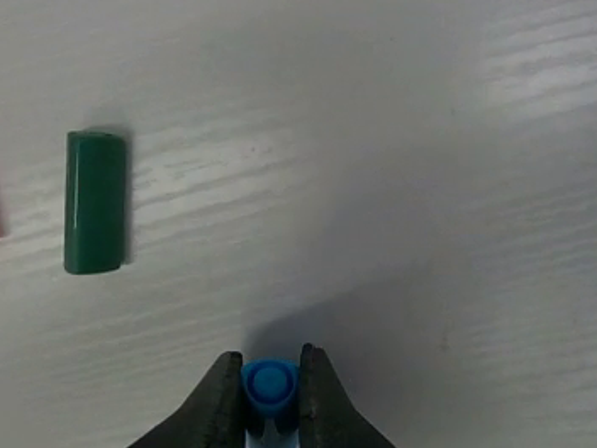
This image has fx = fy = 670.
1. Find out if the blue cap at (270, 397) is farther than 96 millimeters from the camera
yes
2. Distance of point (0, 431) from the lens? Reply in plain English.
Depth: 167 millimeters.
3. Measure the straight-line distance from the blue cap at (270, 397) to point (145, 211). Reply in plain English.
53 millimeters
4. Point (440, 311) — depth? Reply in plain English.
I'd say 145 millimeters.
